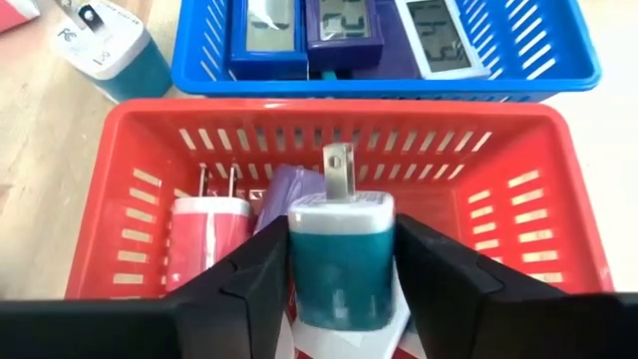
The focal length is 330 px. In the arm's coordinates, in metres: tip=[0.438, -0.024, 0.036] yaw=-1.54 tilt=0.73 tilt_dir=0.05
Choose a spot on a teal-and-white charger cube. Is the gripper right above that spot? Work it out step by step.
Teal-and-white charger cube: pixel (341, 253)
Spot straight below the gripper: (348, 231)
Offset right in the image ≈ -0.004 m
Offset up in the image ≈ -0.010 m
Image right, in the arm's axes = (cos(yaw), sin(yaw)) = (cos(-1.54), sin(-1.54)) = (0.031, -1.000)
Image up, in the arm's axes = (-sin(yaw), cos(yaw)) = (1.000, 0.031)
Move = offset right * image right + offset up * image up = -0.004 * (0.031, -1.000) + (-0.010) * (1.000, 0.031) = (-0.010, 0.004) m
Target = tip + move = (0.438, -0.024) + (-0.010, 0.004) = (0.428, -0.020) m
Distance to move = sqrt((-0.010)^2 + 0.004^2) = 0.011 m
Lined up (within 0.02 m)? 0.011 < 0.02, so yes
